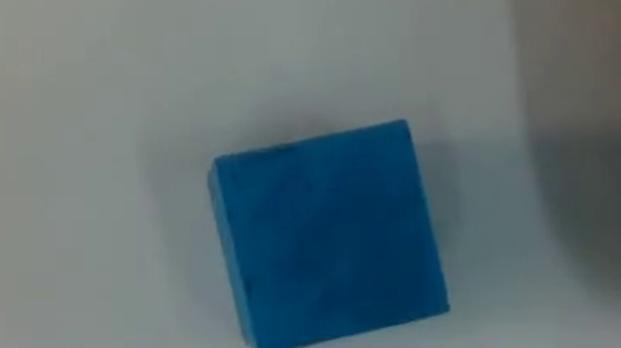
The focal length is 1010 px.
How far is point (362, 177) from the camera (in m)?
0.24
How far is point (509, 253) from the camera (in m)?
0.30
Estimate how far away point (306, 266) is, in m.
0.24
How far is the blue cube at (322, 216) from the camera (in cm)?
23.7
